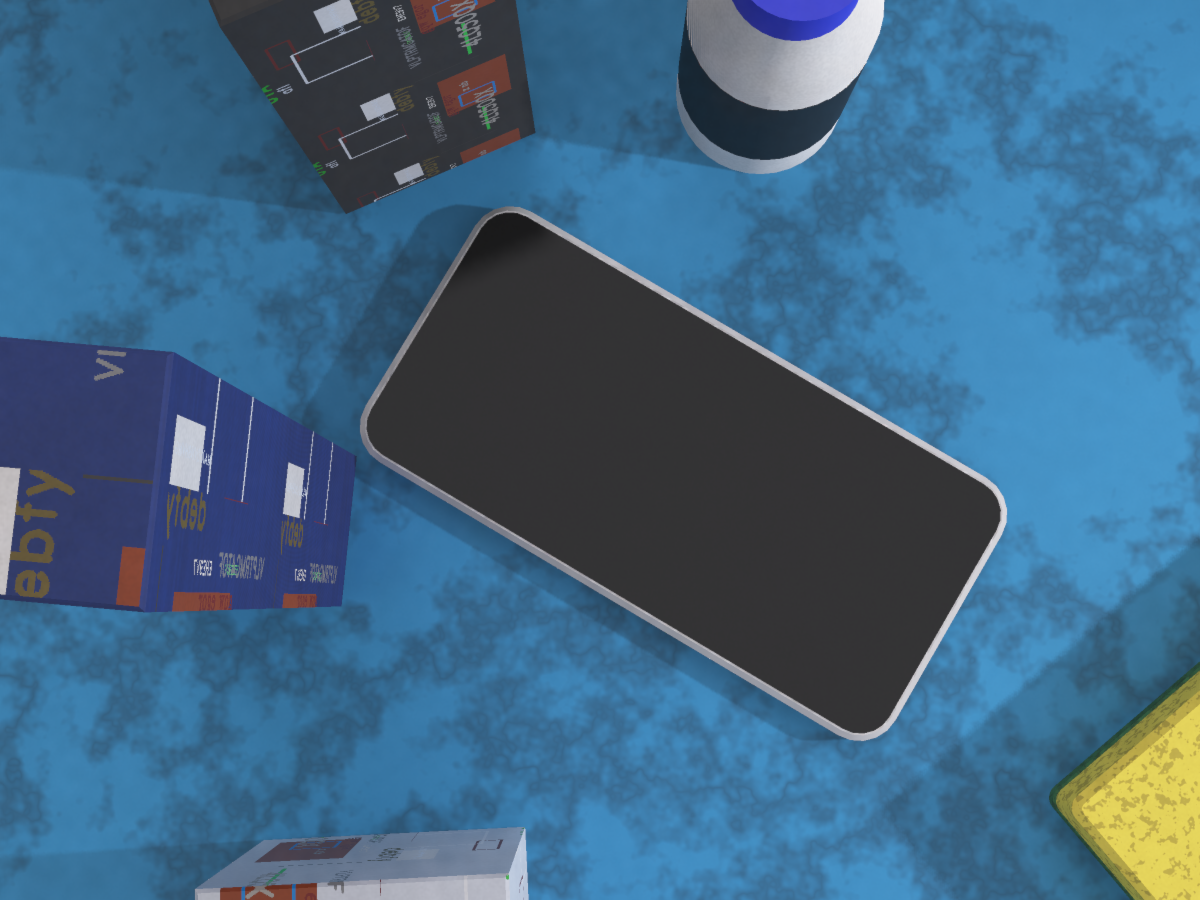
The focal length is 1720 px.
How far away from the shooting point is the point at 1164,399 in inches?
17.83

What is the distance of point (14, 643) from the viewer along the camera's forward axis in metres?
0.448

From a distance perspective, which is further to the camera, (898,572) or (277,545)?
(898,572)

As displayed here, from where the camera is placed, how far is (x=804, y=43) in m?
0.374

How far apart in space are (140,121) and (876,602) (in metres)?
0.233

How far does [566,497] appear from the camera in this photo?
44.3cm

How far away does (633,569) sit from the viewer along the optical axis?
0.441 metres

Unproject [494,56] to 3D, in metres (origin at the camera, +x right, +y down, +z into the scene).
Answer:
(-0.024, -0.088, 0.385)

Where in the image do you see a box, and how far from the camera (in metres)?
(160, 487), 0.259 metres

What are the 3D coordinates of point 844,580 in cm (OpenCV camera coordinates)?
(6.3, 3.4, 44.1)

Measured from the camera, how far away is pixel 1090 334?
17.89 inches

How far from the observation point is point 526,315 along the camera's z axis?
0.447 m

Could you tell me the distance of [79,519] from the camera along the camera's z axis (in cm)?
25.7

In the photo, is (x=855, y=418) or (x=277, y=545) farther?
(x=855, y=418)

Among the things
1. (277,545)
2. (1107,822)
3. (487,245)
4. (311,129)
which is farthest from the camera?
(487,245)

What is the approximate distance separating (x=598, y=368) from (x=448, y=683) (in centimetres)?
9.1

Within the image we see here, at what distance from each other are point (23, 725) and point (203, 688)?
0.156 ft

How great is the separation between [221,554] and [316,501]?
0.093 meters
